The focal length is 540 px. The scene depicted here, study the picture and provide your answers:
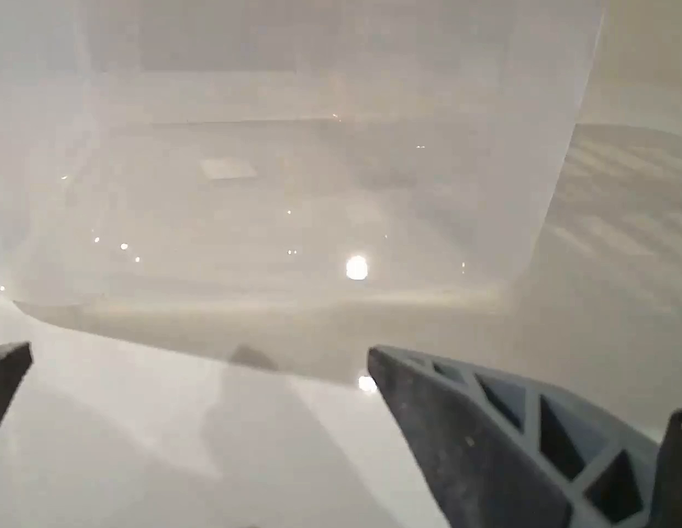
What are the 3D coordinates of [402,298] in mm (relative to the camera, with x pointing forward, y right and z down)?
(231, 26, 15)

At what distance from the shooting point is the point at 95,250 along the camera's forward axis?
18.5cm

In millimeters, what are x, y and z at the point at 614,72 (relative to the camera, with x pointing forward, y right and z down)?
(1186, 605, -404)

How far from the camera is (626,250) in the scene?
0.971ft

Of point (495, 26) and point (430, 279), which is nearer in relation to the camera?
point (495, 26)

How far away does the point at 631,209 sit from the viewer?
0.35 meters

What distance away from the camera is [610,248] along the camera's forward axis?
0.972 ft

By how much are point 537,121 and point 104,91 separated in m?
0.15

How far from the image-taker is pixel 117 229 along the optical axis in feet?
0.60

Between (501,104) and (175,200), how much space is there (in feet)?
0.39

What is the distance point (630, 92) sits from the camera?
83.5 cm

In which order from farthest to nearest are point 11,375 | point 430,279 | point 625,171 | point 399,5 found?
point 625,171 > point 430,279 > point 399,5 > point 11,375

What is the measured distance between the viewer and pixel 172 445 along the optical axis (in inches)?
5.76

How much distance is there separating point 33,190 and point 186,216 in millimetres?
56

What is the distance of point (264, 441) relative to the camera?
153 millimetres

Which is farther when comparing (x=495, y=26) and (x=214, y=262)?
(x=214, y=262)

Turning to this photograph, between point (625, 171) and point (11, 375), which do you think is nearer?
point (11, 375)

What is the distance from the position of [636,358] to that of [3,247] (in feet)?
0.78

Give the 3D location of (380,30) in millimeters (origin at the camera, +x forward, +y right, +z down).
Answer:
(168, 15, -74)

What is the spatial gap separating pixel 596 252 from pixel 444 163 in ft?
0.44

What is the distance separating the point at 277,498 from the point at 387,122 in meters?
0.12

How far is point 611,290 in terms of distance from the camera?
0.26m

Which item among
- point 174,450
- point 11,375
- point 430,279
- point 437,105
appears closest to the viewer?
point 11,375
